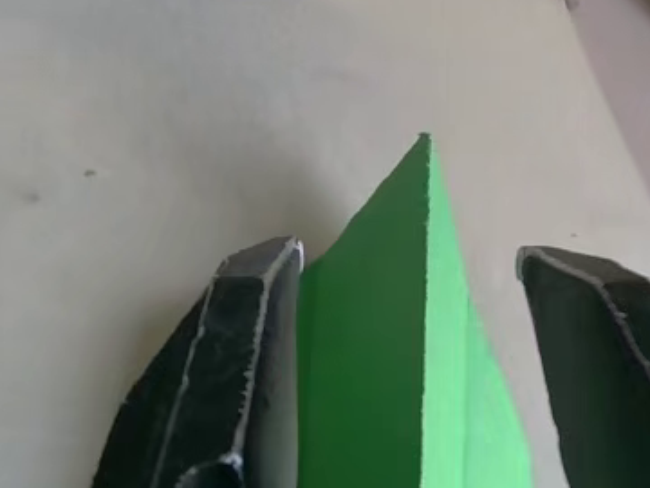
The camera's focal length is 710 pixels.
Question: Determine whether the surface at column 367, row 123 is positioned farther from the camera than the surface at column 69, row 463.
Answer: yes

Question: Depth reading at the surface at column 636, row 302 in inches? Use a full sentence.
Answer: The surface at column 636, row 302 is at a depth of 3.0 inches.

Question: Depth difference? the surface at column 620, row 161 vs. the surface at column 587, row 319. Report lengths in inches. Use a full sentence.
Answer: Behind the surface at column 587, row 319, at a greater camera distance, sits the surface at column 620, row 161, by 9.0 inches.

Question: farther from camera: the surface at column 280, row 20 or the surface at column 20, row 206? Use a full sentence.
Answer: As for the surface at column 280, row 20 and the surface at column 20, row 206, the farther away is the surface at column 280, row 20.

Question: Not the pixel distance, the real one: how far is the surface at column 20, row 206 from the surface at column 636, row 302 in inches? Use a full sentence.
Answer: The straight-line distance between the surface at column 20, row 206 and the surface at column 636, row 302 is 5.6 inches.

